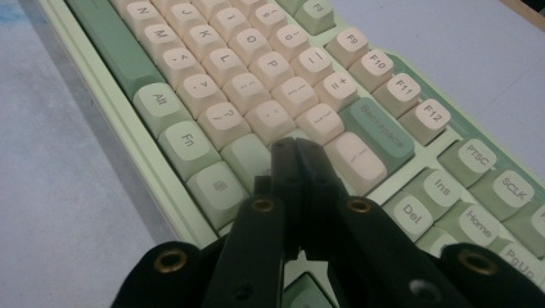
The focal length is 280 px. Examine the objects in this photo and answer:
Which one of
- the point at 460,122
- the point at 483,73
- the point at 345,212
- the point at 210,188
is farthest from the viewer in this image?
the point at 483,73

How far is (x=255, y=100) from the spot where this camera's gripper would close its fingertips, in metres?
0.038

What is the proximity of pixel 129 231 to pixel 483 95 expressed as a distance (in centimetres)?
25.5

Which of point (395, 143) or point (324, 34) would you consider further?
point (324, 34)

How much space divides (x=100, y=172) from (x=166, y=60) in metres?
0.059

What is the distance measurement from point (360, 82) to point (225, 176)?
0.288 ft

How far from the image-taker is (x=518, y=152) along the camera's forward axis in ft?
0.626

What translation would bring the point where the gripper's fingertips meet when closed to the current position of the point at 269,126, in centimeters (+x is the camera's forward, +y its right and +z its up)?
(0.9, -1.0, 1.8)

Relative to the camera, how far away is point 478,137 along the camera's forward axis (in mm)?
141

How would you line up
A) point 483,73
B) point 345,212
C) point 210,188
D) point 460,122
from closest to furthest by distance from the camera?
point 345,212 → point 210,188 → point 460,122 → point 483,73

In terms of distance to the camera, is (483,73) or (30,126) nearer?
(30,126)

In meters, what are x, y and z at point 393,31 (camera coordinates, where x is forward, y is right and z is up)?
(0.231, 0.101, 0.102)

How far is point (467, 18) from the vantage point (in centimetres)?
26.6

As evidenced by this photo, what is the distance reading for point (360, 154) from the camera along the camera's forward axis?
0.121 meters

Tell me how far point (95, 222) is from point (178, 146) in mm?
49

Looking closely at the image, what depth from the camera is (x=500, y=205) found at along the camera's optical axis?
12.0 cm

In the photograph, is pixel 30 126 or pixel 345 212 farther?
pixel 30 126

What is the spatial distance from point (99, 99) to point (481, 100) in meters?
0.251

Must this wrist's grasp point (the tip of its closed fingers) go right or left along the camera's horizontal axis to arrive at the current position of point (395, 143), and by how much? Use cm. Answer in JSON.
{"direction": "right", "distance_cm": 4.6}

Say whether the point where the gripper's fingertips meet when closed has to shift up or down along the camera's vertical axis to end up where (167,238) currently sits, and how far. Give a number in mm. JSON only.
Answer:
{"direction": "down", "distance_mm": 30}

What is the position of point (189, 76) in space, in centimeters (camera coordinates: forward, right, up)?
(12.8, -3.8, 3.5)

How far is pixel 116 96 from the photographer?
12.4 cm

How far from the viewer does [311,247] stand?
78 mm

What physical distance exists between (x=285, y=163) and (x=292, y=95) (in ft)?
0.183

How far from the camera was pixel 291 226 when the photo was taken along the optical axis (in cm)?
7.7

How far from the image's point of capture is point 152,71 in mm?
126

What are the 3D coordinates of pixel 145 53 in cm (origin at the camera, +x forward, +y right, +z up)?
(13.7, -6.2, 5.0)
